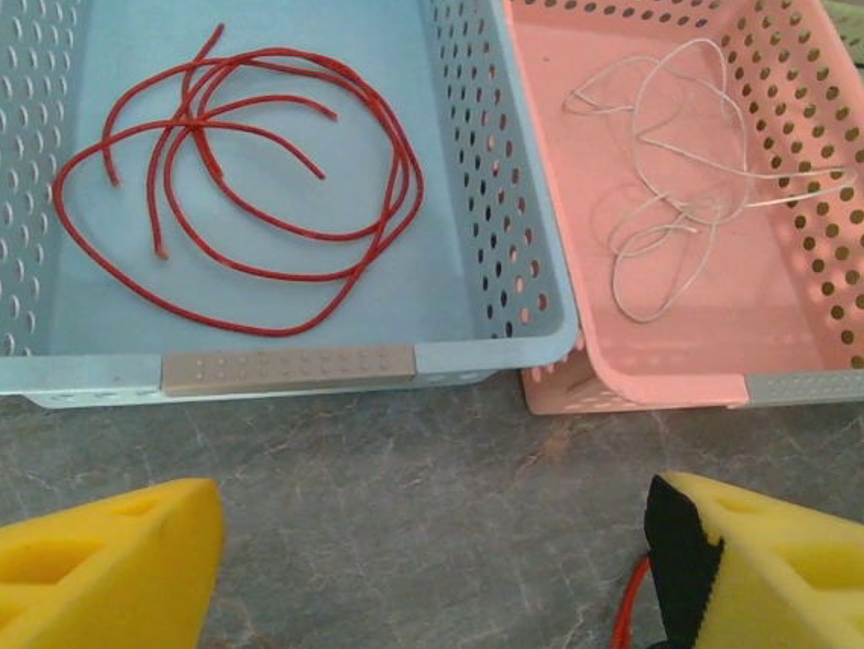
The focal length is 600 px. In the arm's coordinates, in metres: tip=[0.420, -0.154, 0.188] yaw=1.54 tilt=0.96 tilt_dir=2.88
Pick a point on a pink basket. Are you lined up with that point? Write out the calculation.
Pink basket: pixel (838, 148)
Where the gripper would land if it went straight down: (307, 558)
Gap right in the image: about 0.277 m
Gap up in the image: about 0.212 m
Image right, in the arm's axes = (cos(yaw), sin(yaw)) = (cos(1.54), sin(1.54)) = (0.031, 1.000)
Image up, in the arm's axes = (-sin(yaw), cos(yaw)) = (-1.000, 0.031)
Move = gap right * image right + gap up * image up = 0.277 * (0.031, 1.000) + 0.212 * (-1.000, 0.031) = (-0.203, 0.284) m
Goal = tip + move = (0.420, -0.154) + (-0.203, 0.284) = (0.217, 0.130) m
Length of the move = sqrt((-0.203)^2 + 0.284^2) = 0.349 m
Lined up (within 0.02 m)? 0.349 >= 0.02, so no
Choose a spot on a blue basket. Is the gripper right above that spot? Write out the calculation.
Blue basket: pixel (501, 178)
Where the gripper would land if it went straight down: (307, 558)
Gap right in the image: about 0.069 m
Gap up in the image: about 0.156 m
Image right, in the arm's axes = (cos(yaw), sin(yaw)) = (cos(1.54), sin(1.54)) = (0.031, 1.000)
Image up, in the arm's axes = (-sin(yaw), cos(yaw)) = (-1.000, 0.031)
Move = gap right * image right + gap up * image up = 0.069 * (0.031, 1.000) + 0.156 * (-1.000, 0.031) = (-0.154, 0.074) m
Goal = tip + move = (0.420, -0.154) + (-0.154, 0.074) = (0.266, -0.080) m
Length of the move = sqrt((-0.154)^2 + 0.074^2) = 0.171 m
Lined up (within 0.02 m)? 0.171 >= 0.02, so no
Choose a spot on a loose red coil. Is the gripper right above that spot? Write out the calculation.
Loose red coil: pixel (240, 187)
Where the gripper would land if it went straight down: (307, 558)
Gap right in the image: about -0.047 m
Gap up in the image: about 0.171 m
Image right, in the arm's axes = (cos(yaw), sin(yaw)) = (cos(1.54), sin(1.54)) = (0.031, 1.000)
Image up, in the arm's axes = (-sin(yaw), cos(yaw)) = (-1.000, 0.031)
Move = gap right * image right + gap up * image up = -0.047 * (0.031, 1.000) + 0.171 * (-1.000, 0.031) = (-0.172, -0.042) m
Goal = tip + move = (0.420, -0.154) + (-0.172, -0.042) = (0.248, -0.196) m
Length of the move = sqrt((-0.172)^2 + (-0.042)^2) = 0.177 m
Lined up (within 0.02 m)? 0.177 >= 0.02, so no
